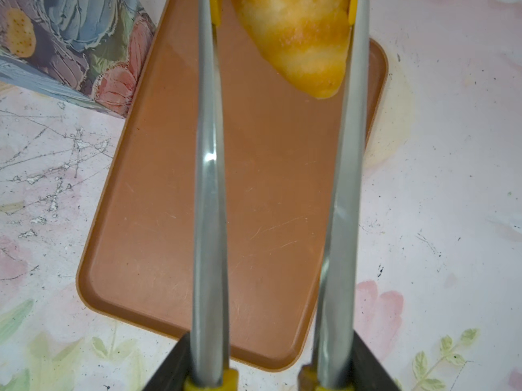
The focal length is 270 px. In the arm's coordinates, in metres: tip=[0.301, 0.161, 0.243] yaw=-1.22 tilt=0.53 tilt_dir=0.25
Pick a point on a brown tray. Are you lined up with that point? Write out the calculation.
Brown tray: pixel (259, 227)
Spot straight below the gripper: (255, 250)
Error right in the picture ≈ 0.005 m
Error up in the picture ≈ 0.026 m
Picture right, in the arm's axes = (cos(yaw), sin(yaw)) = (cos(-1.22), sin(-1.22)) = (0.344, -0.939)
Picture up, in the arm's axes = (-sin(yaw), cos(yaw)) = (0.939, 0.344)
Move = error right · picture right + error up · picture up = 0.005 · (0.344, -0.939) + 0.026 · (0.939, 0.344) = (0.026, 0.004) m
Goal = tip + move = (0.301, 0.161) + (0.026, 0.004) = (0.327, 0.165) m
Length of the move = √(0.026² + 0.004²) = 0.026 m
Lined up (within 0.02 m)? 0.026 ≥ 0.02, so no
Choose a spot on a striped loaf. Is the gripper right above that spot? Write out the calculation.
Striped loaf: pixel (295, 18)
Spot straight below the gripper: (255, 250)
Error right in the picture ≈ 0.009 m
Error up in the picture ≈ 0.110 m
Picture right, in the arm's axes = (cos(yaw), sin(yaw)) = (cos(-1.22), sin(-1.22)) = (0.344, -0.939)
Picture up, in the arm's axes = (-sin(yaw), cos(yaw)) = (0.939, 0.344)
Move = error right · picture right + error up · picture up = 0.009 · (0.344, -0.939) + 0.110 · (0.939, 0.344) = (0.106, 0.029) m
Goal = tip + move = (0.301, 0.161) + (0.106, 0.029) = (0.407, 0.190) m
Length of the move = √(0.106² + 0.029²) = 0.110 m
Lined up (within 0.02 m)? 0.110 ≥ 0.02, so no
